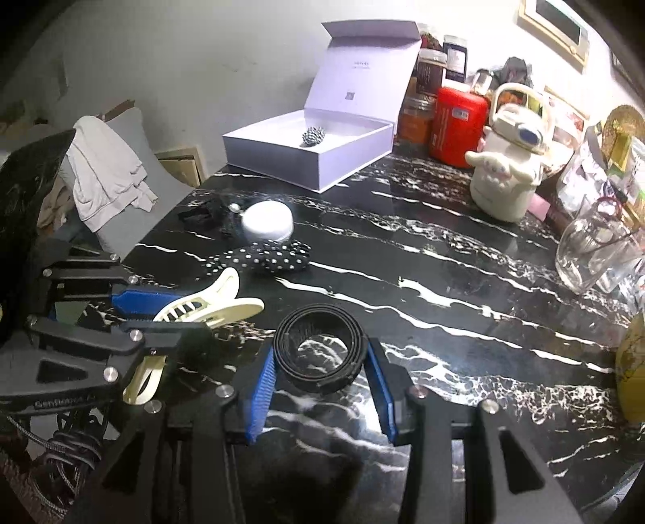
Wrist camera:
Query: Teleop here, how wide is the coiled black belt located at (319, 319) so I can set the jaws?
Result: 1.6 inches.
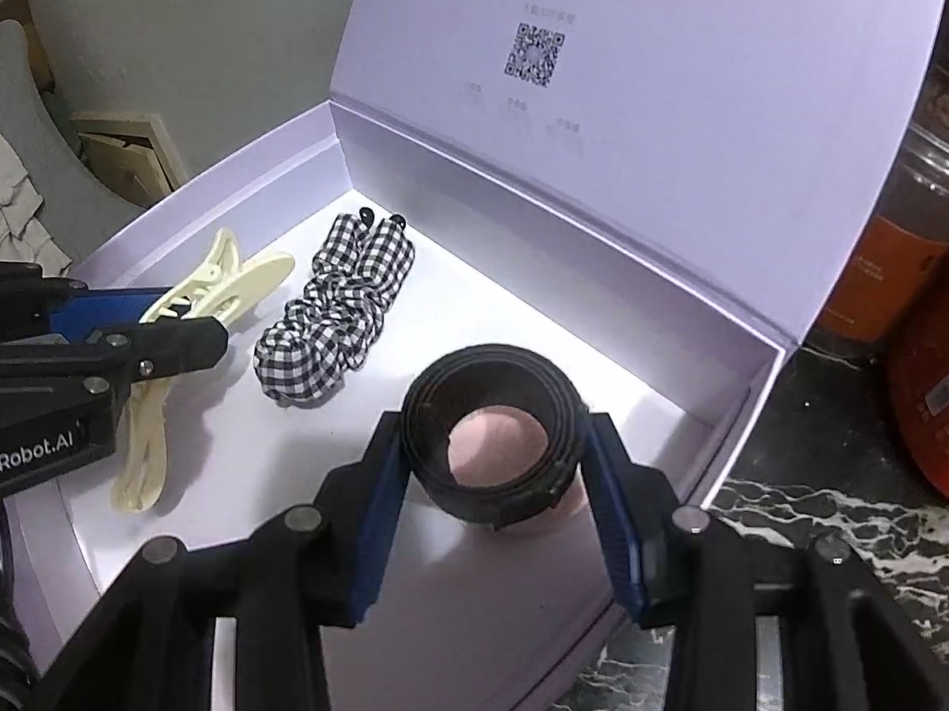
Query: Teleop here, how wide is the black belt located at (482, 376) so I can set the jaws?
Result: 1.6 inches.
